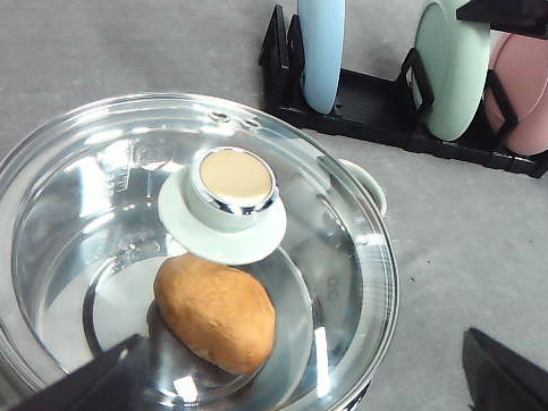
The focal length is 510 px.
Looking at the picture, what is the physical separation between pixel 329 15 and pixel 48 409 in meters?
0.474

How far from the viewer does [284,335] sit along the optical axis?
1.310 ft

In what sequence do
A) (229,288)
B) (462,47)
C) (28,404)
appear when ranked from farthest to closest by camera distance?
(462,47)
(229,288)
(28,404)

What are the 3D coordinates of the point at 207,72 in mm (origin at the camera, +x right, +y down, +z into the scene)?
(-81, -163, 645)

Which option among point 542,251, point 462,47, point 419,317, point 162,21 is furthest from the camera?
point 162,21

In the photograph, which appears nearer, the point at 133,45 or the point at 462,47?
the point at 462,47

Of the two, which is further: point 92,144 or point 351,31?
point 351,31

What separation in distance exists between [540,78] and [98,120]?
50.9cm

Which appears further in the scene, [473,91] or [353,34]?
[353,34]

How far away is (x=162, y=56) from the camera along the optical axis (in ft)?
2.092

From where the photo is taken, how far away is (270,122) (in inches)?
15.23

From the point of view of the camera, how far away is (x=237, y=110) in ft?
1.246

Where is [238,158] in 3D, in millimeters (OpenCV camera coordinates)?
(-19, -25, 281)

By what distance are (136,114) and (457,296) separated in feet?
1.211

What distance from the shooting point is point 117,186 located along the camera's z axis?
378 millimetres

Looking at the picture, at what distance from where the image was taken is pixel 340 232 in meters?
0.381

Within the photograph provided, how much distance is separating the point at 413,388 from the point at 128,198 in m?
0.291

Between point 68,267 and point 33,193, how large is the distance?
73 millimetres

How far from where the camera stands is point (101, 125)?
1.148 ft

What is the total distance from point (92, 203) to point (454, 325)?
1.173ft

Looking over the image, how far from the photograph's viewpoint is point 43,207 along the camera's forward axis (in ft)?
1.066

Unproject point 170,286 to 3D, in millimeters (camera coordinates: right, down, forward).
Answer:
(-66, 52, 335)

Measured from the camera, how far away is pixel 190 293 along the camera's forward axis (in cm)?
33.0
